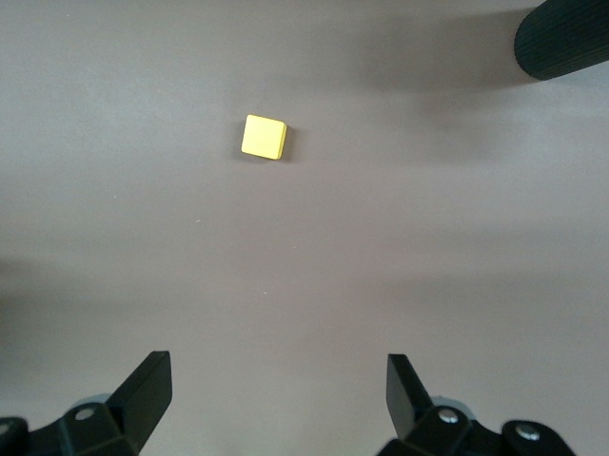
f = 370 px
Please work out how wide the block at x=264, y=136 is.
a: 0.055 metres
b: 0.085 metres
a
what is distance of the block at x=264, y=136 to the camera
a: 4.457 metres
b: 0.488 metres
c: 2.132 metres
d: 1.020 metres
b
